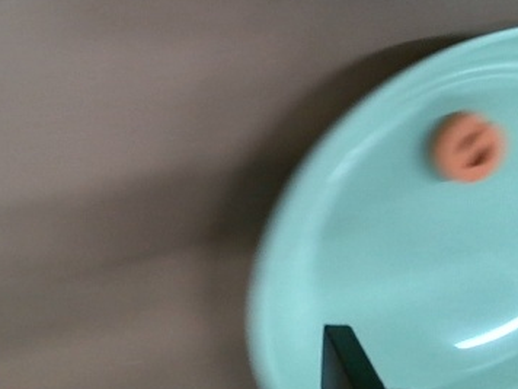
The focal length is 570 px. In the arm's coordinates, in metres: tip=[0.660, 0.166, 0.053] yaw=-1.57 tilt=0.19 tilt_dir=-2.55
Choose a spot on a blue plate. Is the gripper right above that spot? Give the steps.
Blue plate: pixel (502, 296)
Going straight down, the gripper lands at: (154, 248)
Error right in the picture ~ 0.148 m
Error up in the picture ~ -0.032 m
Picture right, in the arm's axes = (cos(yaw), sin(yaw)) = (cos(-1.57), sin(-1.57)) = (0.001, -1.000)
Picture up, in the arm's axes = (-sin(yaw), cos(yaw)) = (1.000, 0.001)
Move = error right * picture right + error up * picture up = 0.148 * (0.001, -1.000) + (-0.032) * (1.000, 0.001) = (-0.032, -0.148) m
Target = tip + move = (0.660, 0.166) + (-0.032, -0.148) = (0.628, 0.018) m
Distance to move = sqrt((-0.032)**2 + (-0.148)**2) = 0.151 m
Lined up (within 0.02 m)? 0.151 >= 0.02, so no
